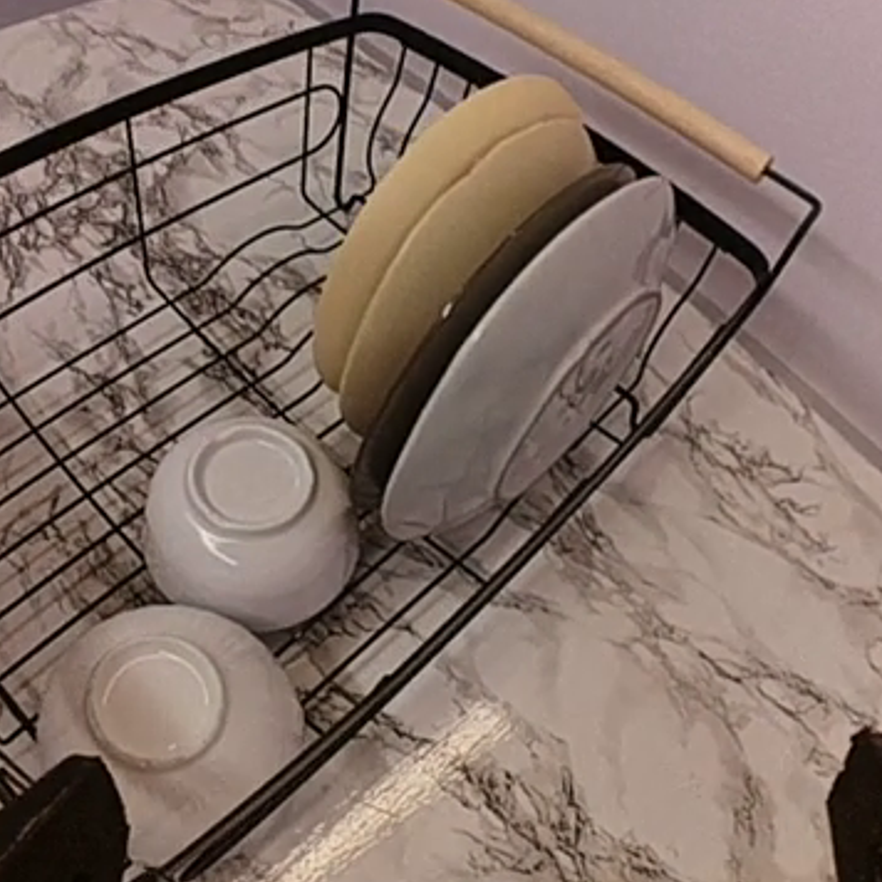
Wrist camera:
Input: is the claw on the left of the pale yellow plate near 523,100? Write 1 for yes and 0 for no.
Output: 1
Input: Approaching the pale yellow plate near 523,100: gripper down or up in the image?
Output: up
Input: For the white bowl near 248,501, the stationary target, which direction must the pale yellow plate near 523,100 be moved horizontally in the image?
Output: left
Input: In the image, to move the pale yellow plate near 523,100 to the white bowl near 248,501, is the direction down or up?
Output: down
